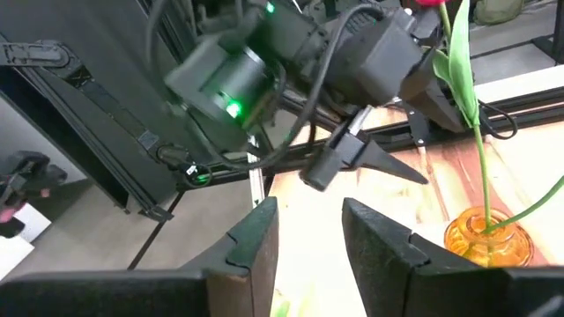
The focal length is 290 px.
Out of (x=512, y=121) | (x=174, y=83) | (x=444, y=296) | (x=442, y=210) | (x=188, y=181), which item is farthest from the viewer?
(x=188, y=181)

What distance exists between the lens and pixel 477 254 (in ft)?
0.90

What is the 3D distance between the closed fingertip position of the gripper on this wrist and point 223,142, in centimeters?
13.5

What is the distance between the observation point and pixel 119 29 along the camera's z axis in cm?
192.8

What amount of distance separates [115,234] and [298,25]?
269.7 cm

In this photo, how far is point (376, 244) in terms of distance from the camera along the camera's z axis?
2.89 inches

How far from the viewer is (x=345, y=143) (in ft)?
0.77

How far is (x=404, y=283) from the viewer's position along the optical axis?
0.06m

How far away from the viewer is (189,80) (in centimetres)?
19.4

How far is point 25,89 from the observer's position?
1.94 metres

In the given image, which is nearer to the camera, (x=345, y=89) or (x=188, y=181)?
(x=345, y=89)

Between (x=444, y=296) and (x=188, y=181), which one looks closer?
(x=444, y=296)

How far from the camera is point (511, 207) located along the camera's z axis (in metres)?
0.38

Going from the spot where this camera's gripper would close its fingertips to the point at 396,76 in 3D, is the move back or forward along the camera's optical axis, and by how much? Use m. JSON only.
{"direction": "forward", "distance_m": 0.077}

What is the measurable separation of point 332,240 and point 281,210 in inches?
5.15

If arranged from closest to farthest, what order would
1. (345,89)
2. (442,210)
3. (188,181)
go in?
(345,89)
(442,210)
(188,181)

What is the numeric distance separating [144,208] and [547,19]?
3735mm

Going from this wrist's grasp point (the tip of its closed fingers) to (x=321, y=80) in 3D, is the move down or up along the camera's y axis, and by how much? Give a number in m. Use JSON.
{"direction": "up", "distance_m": 0.077}

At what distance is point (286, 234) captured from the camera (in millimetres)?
488

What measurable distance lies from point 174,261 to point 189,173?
1359mm

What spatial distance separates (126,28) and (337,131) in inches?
88.54

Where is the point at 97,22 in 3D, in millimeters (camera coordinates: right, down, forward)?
(-1230, -881, 1825)

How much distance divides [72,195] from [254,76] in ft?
13.62

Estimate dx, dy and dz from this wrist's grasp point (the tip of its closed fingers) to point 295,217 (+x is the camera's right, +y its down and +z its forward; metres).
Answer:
(0.004, 0.088, 0.402)

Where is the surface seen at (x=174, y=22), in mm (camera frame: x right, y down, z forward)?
(-916, -1108, 2304)

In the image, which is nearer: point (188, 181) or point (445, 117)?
point (445, 117)

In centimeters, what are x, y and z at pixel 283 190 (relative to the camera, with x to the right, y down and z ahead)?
(-0.9, 6.6, 58.8)
